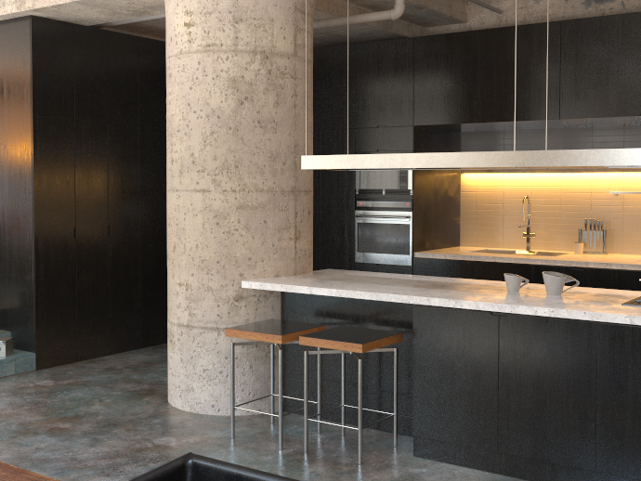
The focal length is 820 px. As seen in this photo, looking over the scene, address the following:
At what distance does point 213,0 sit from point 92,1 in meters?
1.38

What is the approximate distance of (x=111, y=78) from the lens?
770 centimetres

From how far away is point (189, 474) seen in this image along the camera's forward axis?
8.60ft

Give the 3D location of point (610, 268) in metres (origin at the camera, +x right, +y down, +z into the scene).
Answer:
(2.44, 0.24, 6.82)

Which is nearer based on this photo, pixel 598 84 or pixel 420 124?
pixel 598 84

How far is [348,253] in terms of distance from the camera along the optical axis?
8385mm

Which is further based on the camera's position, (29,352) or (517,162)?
(29,352)

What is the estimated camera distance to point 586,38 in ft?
22.4

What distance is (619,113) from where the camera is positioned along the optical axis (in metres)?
6.70

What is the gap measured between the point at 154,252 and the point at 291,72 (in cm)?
311

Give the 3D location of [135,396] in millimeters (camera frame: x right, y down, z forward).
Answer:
(-1394, 1172, 6321)

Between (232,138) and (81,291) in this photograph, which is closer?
(232,138)

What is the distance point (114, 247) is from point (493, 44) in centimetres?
397

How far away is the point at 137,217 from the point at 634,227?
4.74m

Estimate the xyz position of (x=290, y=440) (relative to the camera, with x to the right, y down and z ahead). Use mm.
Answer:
(-186, 1249, 5189)

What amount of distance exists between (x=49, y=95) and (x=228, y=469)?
544 cm

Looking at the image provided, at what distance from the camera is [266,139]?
5684mm

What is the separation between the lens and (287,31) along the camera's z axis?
5.73 meters

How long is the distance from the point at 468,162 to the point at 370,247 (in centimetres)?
352

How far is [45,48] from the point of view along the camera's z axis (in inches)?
281

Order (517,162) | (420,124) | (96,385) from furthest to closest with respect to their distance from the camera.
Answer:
(420,124)
(96,385)
(517,162)

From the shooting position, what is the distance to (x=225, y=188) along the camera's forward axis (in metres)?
5.66

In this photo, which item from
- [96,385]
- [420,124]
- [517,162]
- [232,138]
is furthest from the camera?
[420,124]
